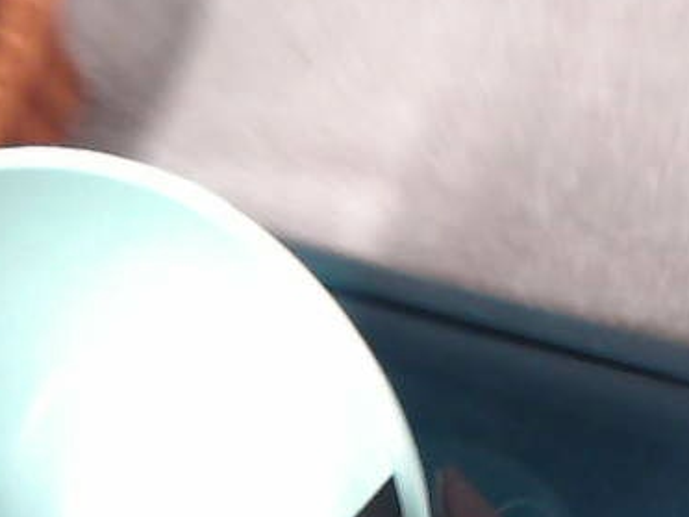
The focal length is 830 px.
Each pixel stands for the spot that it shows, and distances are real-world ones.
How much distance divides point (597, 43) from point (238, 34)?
136 mm

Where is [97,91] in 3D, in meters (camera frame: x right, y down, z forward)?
(-0.096, -0.065, 0.342)

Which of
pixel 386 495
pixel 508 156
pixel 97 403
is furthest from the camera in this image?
pixel 508 156

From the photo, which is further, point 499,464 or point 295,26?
point 295,26

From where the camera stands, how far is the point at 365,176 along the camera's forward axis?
0.963ft

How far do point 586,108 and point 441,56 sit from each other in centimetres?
5.6

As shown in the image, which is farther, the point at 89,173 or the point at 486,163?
the point at 486,163

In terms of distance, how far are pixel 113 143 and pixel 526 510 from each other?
20.6cm

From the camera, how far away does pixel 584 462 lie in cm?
23.7

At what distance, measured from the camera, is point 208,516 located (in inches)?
6.45

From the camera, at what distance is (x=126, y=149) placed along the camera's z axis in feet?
1.079

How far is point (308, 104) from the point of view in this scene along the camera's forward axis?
0.310 meters

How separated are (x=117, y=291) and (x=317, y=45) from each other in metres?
0.185

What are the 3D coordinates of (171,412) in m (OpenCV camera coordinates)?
(-0.034, 0.030, 0.166)

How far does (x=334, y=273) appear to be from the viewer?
279 mm

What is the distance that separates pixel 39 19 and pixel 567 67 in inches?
6.80

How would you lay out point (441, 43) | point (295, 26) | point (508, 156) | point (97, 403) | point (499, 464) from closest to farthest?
1. point (97, 403)
2. point (499, 464)
3. point (508, 156)
4. point (441, 43)
5. point (295, 26)

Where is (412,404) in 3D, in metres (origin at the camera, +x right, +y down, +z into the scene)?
(0.021, 0.046, 0.259)

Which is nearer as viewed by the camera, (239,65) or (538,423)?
(538,423)

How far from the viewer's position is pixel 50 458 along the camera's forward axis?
6.69 inches

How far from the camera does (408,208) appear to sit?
0.932 feet

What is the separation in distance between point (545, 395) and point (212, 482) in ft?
0.393

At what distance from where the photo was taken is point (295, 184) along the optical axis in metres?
0.301
